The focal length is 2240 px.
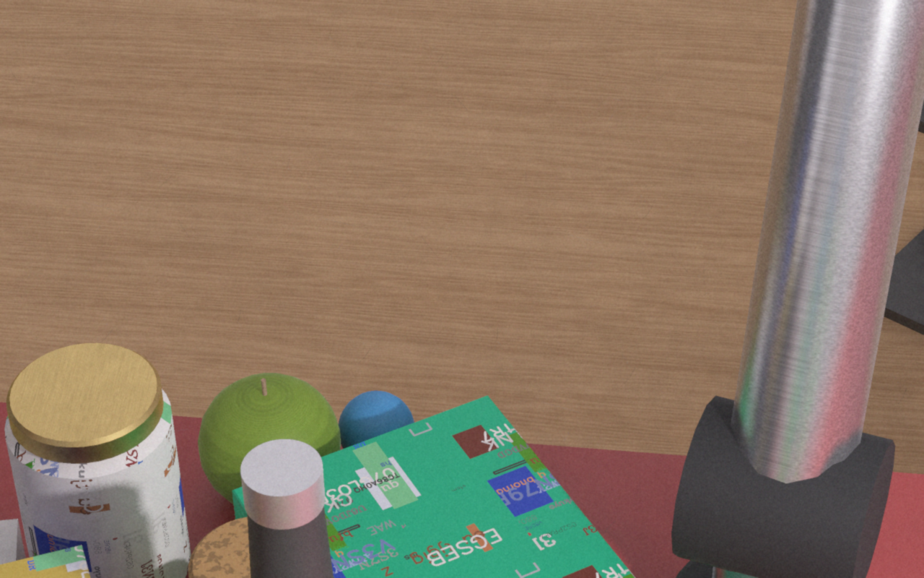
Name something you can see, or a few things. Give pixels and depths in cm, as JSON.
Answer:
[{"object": "jar", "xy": [98, 462], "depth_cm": 109.3}]

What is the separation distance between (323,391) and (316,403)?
1302 mm

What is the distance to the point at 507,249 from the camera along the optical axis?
2687mm

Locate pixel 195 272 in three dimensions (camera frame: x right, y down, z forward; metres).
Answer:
(-0.317, -0.019, 2.663)

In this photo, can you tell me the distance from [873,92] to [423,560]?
1.093ft

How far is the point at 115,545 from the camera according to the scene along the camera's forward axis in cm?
112.4

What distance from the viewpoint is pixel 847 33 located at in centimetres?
94.4

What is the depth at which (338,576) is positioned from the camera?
1105mm

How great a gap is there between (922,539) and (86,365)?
45.2 centimetres

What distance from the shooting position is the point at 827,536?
1023 mm

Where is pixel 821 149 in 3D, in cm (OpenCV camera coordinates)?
(15.5, -6.0, 96.7)

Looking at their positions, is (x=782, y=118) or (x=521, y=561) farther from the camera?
(x=521, y=561)

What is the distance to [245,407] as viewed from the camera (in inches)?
46.71

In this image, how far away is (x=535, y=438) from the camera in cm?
243.2

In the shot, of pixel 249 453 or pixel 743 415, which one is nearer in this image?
pixel 249 453

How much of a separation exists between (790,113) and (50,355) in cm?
39.9

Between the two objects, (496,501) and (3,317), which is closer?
(496,501)

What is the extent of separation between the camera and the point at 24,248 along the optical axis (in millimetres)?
2705
